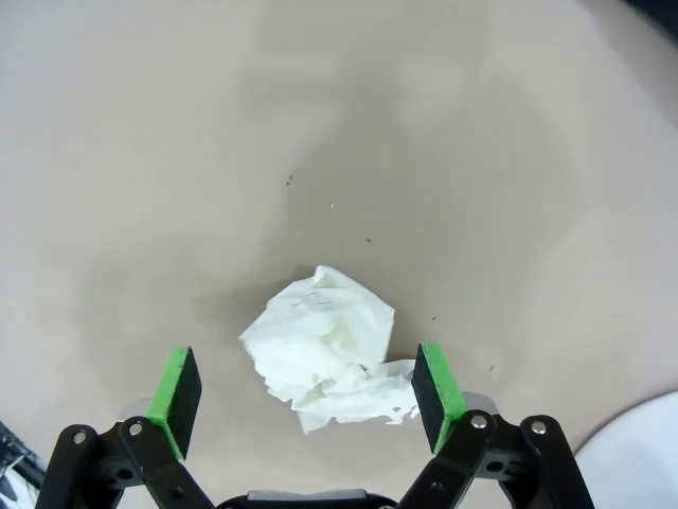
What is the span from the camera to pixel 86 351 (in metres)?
0.182

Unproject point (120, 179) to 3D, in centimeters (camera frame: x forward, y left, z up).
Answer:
(13.8, 9.0, 3.5)

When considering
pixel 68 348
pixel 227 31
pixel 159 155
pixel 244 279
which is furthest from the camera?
pixel 68 348

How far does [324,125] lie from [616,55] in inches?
4.69

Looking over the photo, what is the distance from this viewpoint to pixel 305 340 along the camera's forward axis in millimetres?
127

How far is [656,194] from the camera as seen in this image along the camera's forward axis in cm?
12.8

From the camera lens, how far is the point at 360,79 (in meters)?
0.120

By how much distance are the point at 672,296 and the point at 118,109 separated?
27.5 cm

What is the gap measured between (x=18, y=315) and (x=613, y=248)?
0.322 metres

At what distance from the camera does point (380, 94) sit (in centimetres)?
12.2

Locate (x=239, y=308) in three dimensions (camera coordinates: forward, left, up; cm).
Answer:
(16.1, 4.3, -1.9)

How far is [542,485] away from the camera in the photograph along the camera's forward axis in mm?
72

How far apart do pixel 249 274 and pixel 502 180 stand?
4.14 inches

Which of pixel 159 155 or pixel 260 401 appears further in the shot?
pixel 260 401

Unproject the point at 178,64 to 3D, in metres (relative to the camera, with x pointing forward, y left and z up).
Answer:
(0.118, 0.058, 0.072)

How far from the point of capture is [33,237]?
0.152 metres

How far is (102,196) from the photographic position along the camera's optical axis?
0.142 meters

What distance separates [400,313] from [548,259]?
6.7cm

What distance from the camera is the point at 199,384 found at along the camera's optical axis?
0.134 m

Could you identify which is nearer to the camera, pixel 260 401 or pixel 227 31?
pixel 227 31

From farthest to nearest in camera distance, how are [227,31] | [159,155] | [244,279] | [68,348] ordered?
1. [68,348]
2. [244,279]
3. [159,155]
4. [227,31]

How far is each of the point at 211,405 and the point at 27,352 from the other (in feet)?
0.455

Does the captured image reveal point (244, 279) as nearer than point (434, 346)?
No
